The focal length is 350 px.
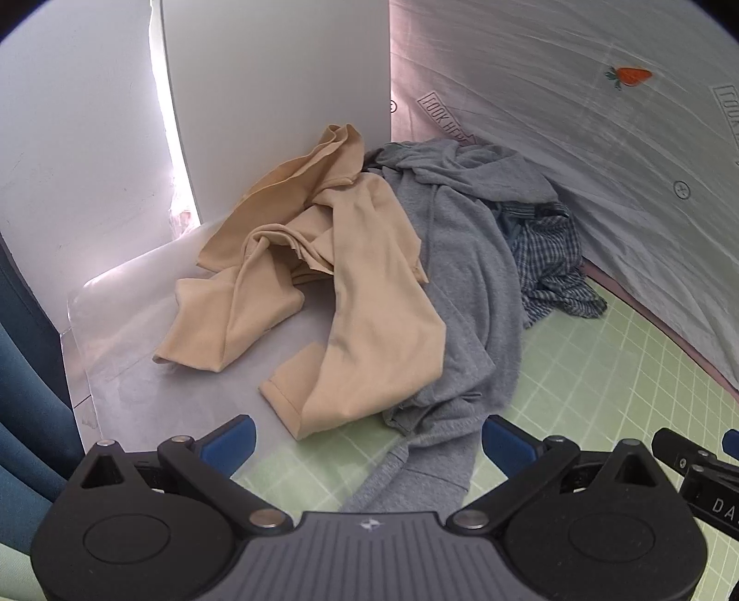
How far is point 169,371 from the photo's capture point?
33.2 cm

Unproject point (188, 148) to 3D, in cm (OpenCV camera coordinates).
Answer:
(-22.5, -23.6, 34.1)

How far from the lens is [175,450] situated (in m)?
0.080

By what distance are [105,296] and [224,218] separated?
189 millimetres

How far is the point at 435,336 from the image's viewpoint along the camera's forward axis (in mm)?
285

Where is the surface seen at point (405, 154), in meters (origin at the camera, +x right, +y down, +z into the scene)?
(0.054, -0.266, 0.451)

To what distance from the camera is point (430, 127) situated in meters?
0.538

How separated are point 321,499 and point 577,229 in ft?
1.767

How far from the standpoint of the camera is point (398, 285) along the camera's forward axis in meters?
0.321

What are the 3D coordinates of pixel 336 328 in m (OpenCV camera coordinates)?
(-0.029, -0.008, 0.311)

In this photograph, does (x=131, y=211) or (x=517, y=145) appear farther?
(x=517, y=145)

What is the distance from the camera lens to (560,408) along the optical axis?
32.3 centimetres

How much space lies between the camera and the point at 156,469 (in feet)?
0.253

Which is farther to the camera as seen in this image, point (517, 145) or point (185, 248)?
point (517, 145)

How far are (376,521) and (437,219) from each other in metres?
0.363

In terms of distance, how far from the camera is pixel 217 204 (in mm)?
412

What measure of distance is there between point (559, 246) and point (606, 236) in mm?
118

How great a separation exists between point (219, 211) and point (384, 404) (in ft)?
1.140

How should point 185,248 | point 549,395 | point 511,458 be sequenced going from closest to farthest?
point 511,458, point 549,395, point 185,248

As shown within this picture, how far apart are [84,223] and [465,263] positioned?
1.555 ft

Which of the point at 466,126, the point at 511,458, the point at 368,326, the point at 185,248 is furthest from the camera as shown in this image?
the point at 466,126

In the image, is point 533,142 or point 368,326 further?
point 533,142

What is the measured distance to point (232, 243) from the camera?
1.375 feet
